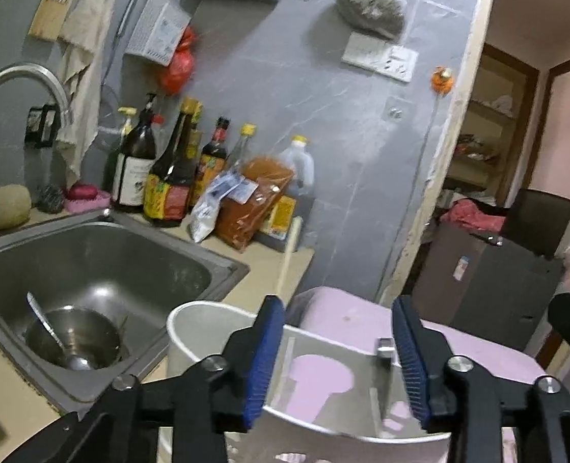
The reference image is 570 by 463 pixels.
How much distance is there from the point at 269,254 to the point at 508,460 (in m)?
0.57

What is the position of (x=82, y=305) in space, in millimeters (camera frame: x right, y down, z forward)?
(-408, 144, 514)

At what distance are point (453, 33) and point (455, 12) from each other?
0.223 feet

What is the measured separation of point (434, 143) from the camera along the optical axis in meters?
0.66

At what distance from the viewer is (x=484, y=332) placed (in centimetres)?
106.7

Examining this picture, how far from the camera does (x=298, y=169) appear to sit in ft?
2.19

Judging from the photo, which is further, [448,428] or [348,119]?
[348,119]

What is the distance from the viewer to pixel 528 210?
123.1 centimetres

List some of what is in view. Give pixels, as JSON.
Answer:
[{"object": "pale chopstick", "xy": [289, 255]}]

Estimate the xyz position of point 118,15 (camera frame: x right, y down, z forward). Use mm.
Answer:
(-382, -450, 482)

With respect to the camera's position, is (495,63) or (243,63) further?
(495,63)

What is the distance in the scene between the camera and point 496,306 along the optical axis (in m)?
1.04

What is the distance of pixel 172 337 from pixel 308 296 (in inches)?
17.21

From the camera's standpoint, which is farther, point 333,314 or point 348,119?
point 348,119

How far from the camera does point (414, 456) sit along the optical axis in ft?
0.41

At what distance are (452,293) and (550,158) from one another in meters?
1.06

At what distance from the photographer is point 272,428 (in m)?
0.12

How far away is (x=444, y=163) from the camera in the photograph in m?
0.68
